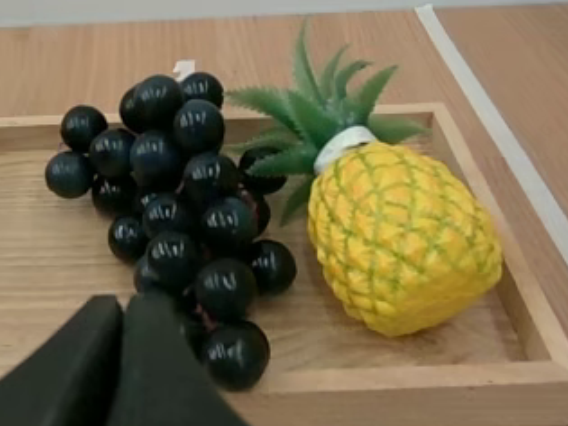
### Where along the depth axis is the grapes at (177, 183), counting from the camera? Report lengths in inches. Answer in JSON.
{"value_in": 10.8}

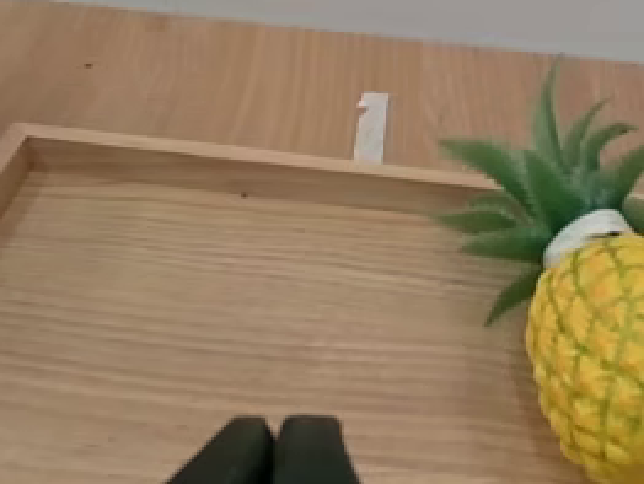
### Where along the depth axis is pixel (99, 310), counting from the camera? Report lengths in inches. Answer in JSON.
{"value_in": 11.9}

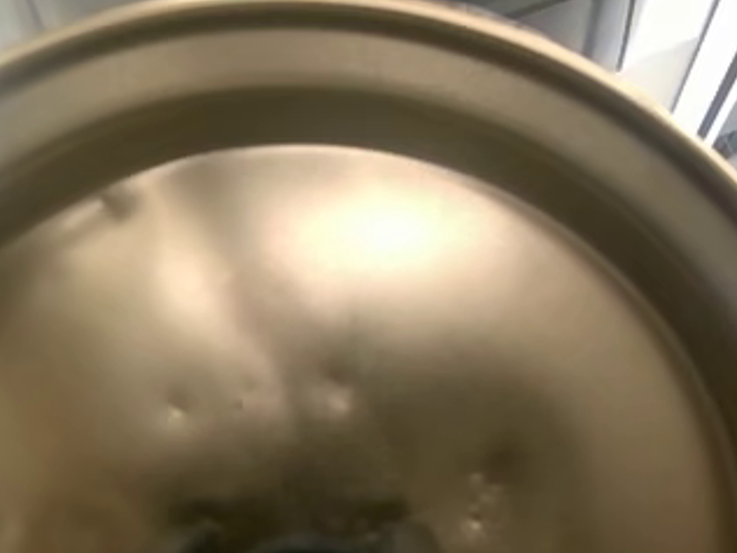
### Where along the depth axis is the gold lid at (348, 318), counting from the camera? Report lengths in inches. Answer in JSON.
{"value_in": 5.4}

